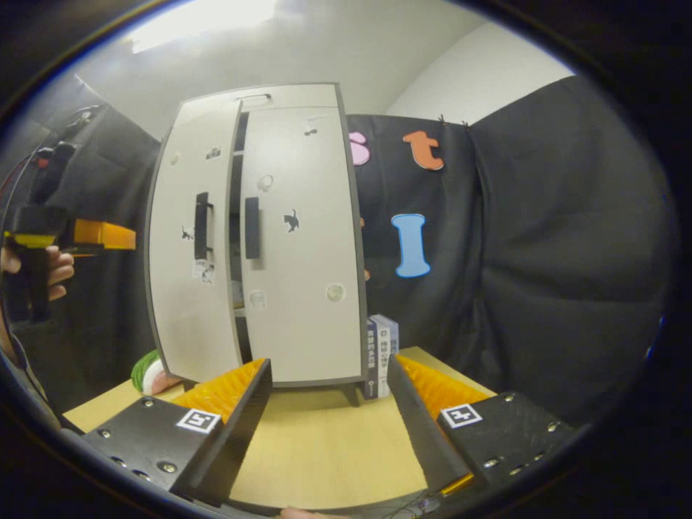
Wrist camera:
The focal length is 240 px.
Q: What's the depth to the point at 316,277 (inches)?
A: Around 18.5 inches.
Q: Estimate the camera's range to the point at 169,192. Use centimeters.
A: Depth: 38.5 centimeters.
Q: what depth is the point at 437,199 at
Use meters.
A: Close to 0.998 meters.
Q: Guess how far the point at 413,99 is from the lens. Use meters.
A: 1.504 meters or so.
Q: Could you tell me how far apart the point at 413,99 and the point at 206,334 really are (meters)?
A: Around 2.285 meters.
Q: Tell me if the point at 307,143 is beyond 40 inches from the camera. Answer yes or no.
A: no
